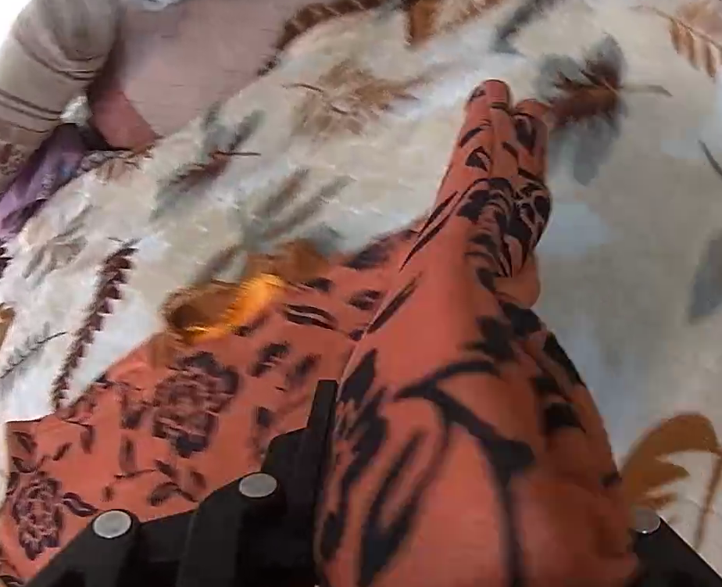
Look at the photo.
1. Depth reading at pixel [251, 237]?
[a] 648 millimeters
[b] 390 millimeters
b
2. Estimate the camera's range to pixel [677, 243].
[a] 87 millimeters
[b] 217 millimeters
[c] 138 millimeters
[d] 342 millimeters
b
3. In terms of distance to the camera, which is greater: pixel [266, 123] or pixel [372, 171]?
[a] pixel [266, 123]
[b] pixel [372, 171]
a
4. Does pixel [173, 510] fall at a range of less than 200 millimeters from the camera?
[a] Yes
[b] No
b
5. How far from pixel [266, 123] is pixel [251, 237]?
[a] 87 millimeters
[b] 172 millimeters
b
